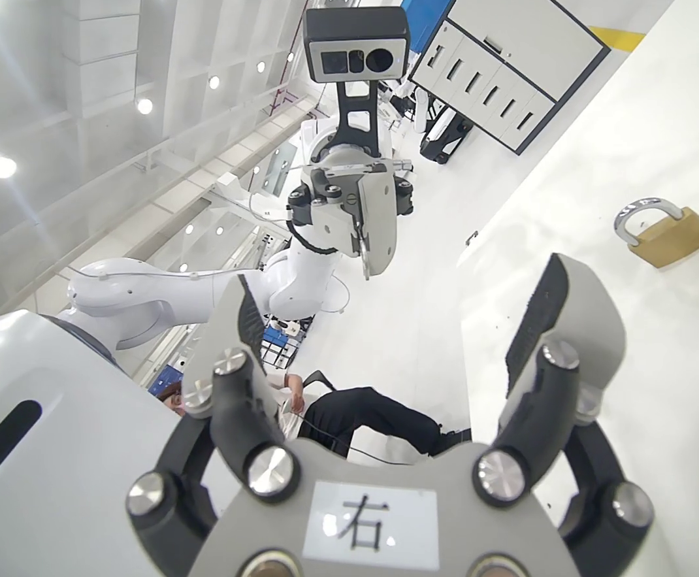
1. Point to the padlock, then give the depth in inches.
<667, 233>, 7.1 inches
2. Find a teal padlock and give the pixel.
not in frame
3. Tell me the distance from the camera to the worktop located at <684, 402>.
approx. 6.3 inches
4. For this image, determine the depth of the spot at <536, 70>.
approx. 60.5 inches
